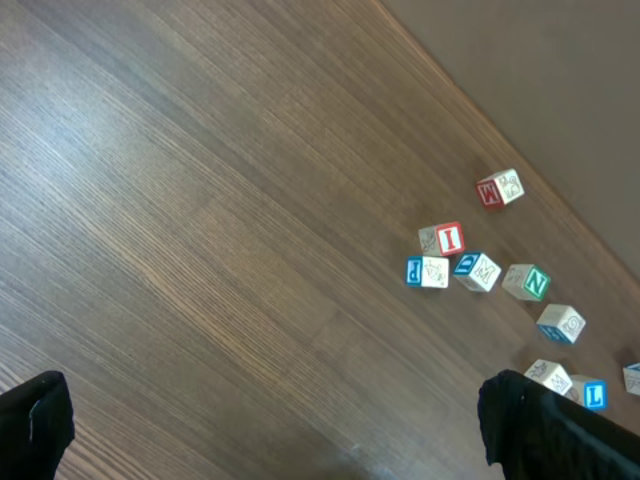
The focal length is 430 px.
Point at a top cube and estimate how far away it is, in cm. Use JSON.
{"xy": [500, 191], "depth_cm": 45.9}
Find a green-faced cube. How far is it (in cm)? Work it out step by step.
Position in the image: (527, 280)
Edge pixels: (518, 297), (534, 265)
Apparent span = sqrt((534 - 518)^2 + (297 - 265)^2) = 36 px
True span ≈ 4.0 cm
Distance from the camera = focal length * true span / apparent span = 430 * 4.0 / 36 = 47.8 cm
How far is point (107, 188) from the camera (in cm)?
38.2
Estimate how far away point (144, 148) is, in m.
0.393
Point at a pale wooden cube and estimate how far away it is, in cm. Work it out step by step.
Position in the image: (559, 322)
Edge pixels: (551, 339), (570, 307)
Apparent span = sqrt((570 - 551)^2 + (339 - 307)^2) = 37 px
True span ≈ 4.2 cm
Distance from the camera = focal length * true span / apparent span = 430 * 4.2 / 37 = 48.8 cm
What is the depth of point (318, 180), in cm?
43.7
